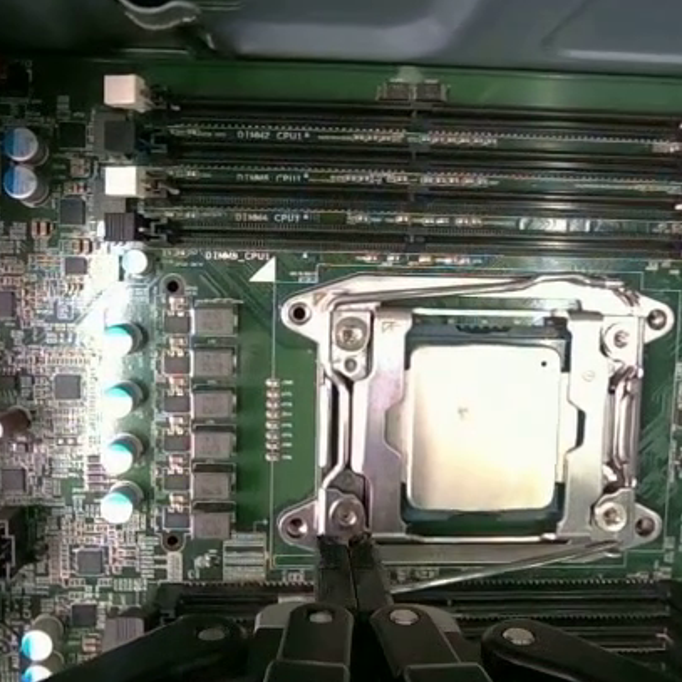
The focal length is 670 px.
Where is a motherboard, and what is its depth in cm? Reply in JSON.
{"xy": [215, 198], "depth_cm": 16.8}
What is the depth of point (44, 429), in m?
0.17
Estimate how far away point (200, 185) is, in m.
0.17
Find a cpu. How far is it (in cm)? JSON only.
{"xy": [483, 431], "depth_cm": 17.0}
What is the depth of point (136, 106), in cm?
15.2
